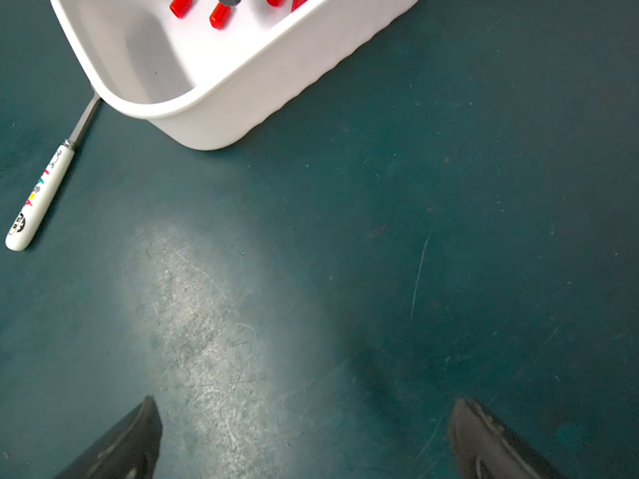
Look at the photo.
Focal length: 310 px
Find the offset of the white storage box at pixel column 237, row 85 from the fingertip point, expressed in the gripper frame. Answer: Estimate: 3.6 centimetres to the left, 8.8 centimetres up and 12.6 centimetres forward.
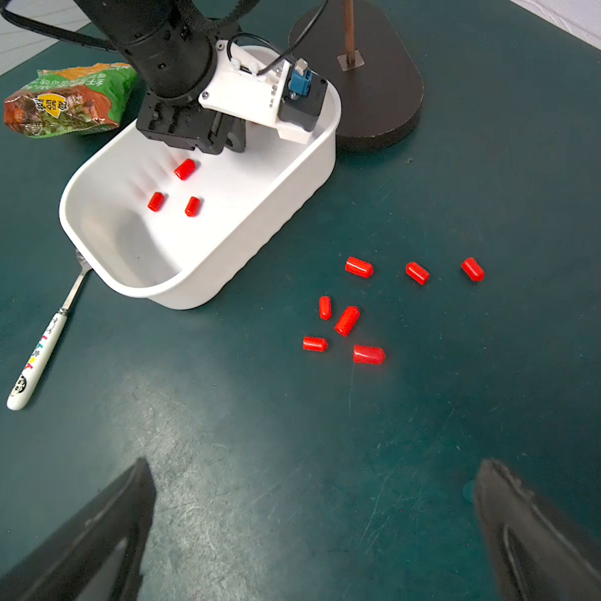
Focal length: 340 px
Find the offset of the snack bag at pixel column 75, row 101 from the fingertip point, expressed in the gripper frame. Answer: Estimate: 25.6 centimetres to the left, 10.0 centimetres up and 35.0 centimetres forward.
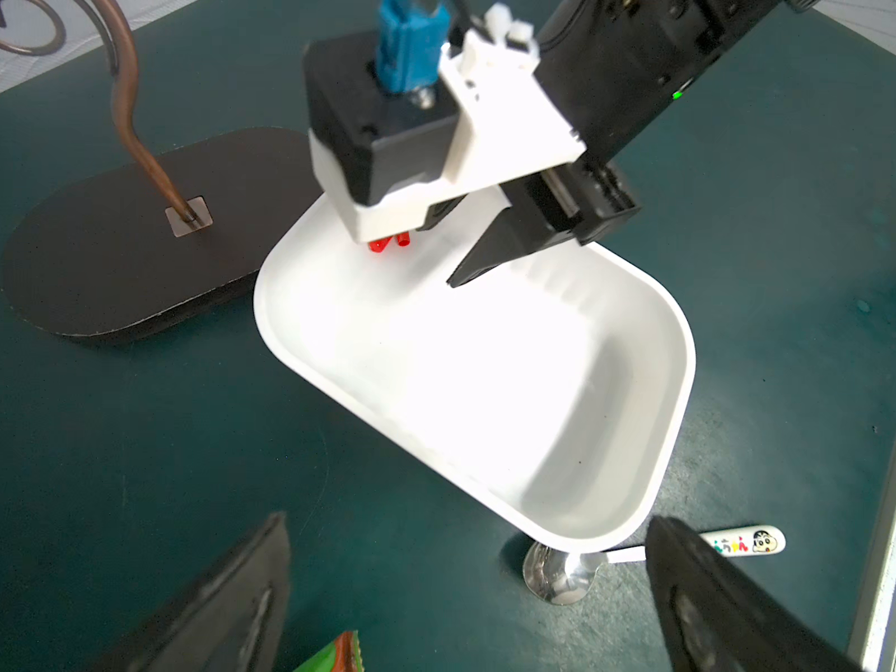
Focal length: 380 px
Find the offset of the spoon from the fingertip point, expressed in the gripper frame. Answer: Estimate: 4.8 centimetres to the right, 12.4 centimetres down and 6.7 centimetres forward.
